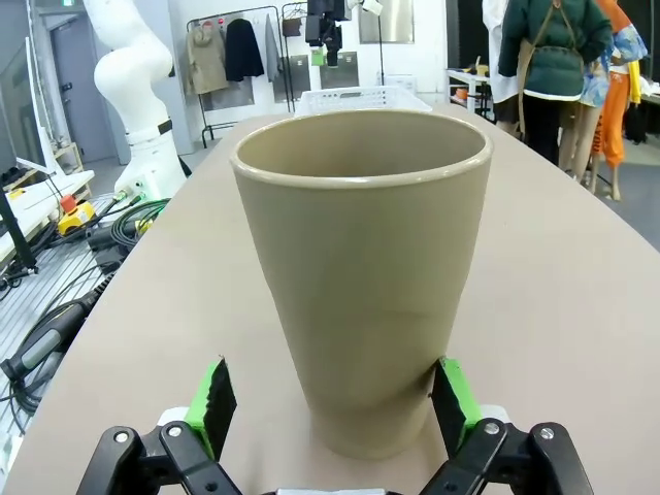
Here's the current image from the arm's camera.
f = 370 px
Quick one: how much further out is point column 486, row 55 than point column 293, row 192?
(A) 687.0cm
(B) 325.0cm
B

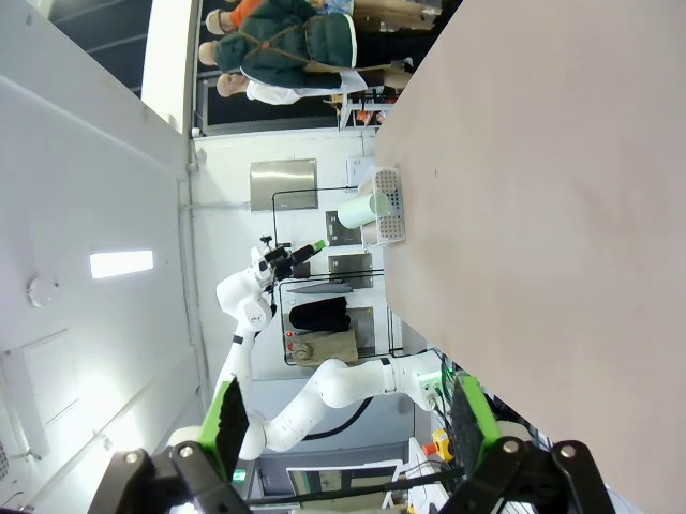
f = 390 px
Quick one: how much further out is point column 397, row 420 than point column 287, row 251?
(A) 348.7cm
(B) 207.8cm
A

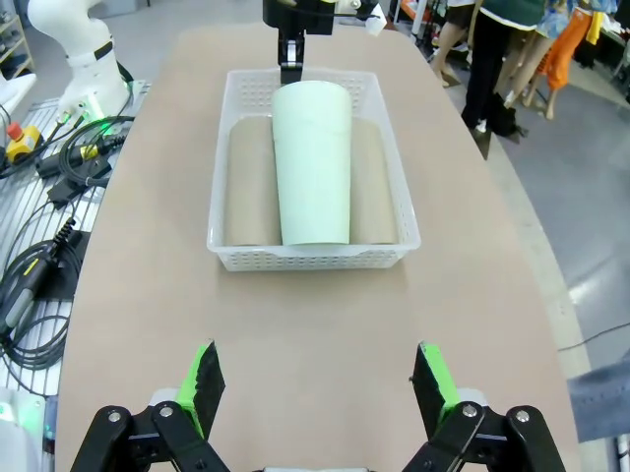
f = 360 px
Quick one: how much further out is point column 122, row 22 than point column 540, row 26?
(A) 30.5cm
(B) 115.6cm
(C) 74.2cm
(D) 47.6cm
B

